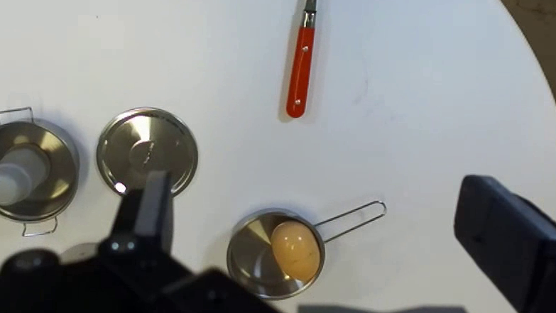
- The open two-handled pot @ (55, 145) — depth? Answer in millimeters. Return JSON.
- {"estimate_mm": 468}
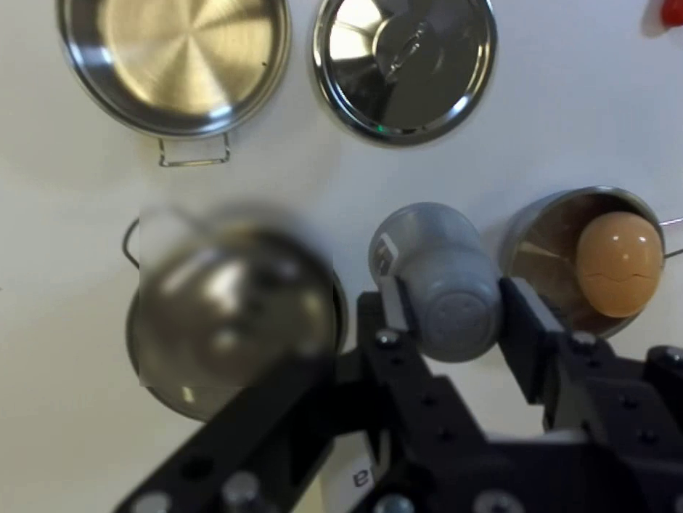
- The shallow open pot @ (184, 57) — depth? Answer in millimeters. Return JSON.
- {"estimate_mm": 256}
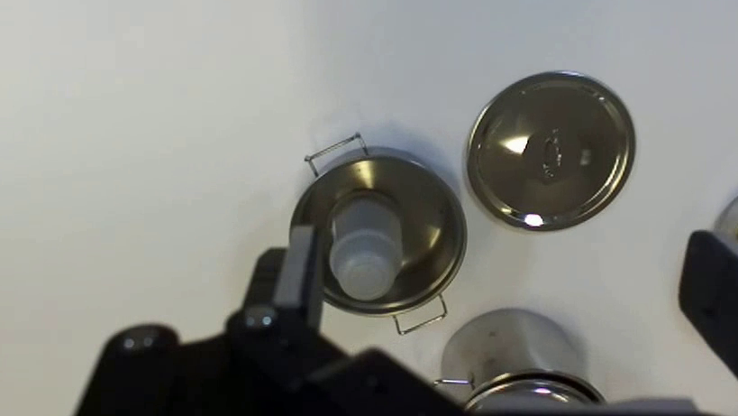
- The grey cylinder @ (368, 255) — depth? Answer in millimeters. Return JSON.
- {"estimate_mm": 332}
